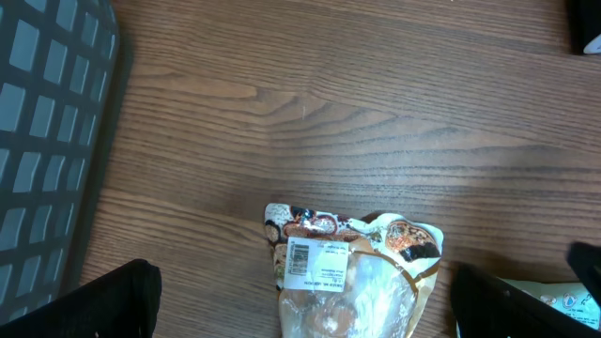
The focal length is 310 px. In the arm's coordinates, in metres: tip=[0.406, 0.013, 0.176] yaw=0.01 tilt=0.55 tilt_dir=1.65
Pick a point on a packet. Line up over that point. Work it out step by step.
Packet: at (355, 267)
Spot straight below the gripper: (308, 228)
Gap right in the picture ~ 0.039 m
Gap up in the picture ~ -0.030 m
Picture right, in the arm's axes = (cos(yaw), sin(yaw)) = (cos(0.01), sin(0.01)) = (1.000, 0.010)
Picture up, in the arm's axes = (-sin(yaw), cos(yaw)) = (-0.010, 1.000)
Move = gap right * picture right + gap up * picture up = 0.039 * (1.000, 0.010) + (-0.030) * (-0.010, 1.000) = (0.039, -0.030) m
Goal = tip + move = (0.406, 0.013) + (0.039, -0.030) = (0.445, -0.017) m
Length of the move = sqrt(0.039**2 + (-0.030)**2) = 0.049 m
Lined up already (within 0.02 m)? 0.049 >= 0.02, so no
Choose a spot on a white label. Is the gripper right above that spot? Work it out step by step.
White label: at (315, 257)
Spot straight below the gripper: (308, 228)
Gap right in the picture ~ 0.007 m
Gap up in the picture ~ -0.022 m
Picture right, in the arm's axes = (cos(yaw), sin(yaw)) = (cos(0.01), sin(0.01)) = (1.000, 0.010)
Picture up, in the arm's axes = (-sin(yaw), cos(yaw)) = (-0.010, 1.000)
Move = gap right * picture right + gap up * picture up = 0.007 * (1.000, 0.010) + (-0.022) * (-0.010, 1.000) = (0.007, -0.022) m
Goal = tip + move = (0.406, 0.013) + (0.007, -0.022) = (0.413, -0.009) m
Length of the move = sqrt(0.007**2 + (-0.022)**2) = 0.023 m
Lined up (within 0.02 m)? 0.023 >= 0.02, so no
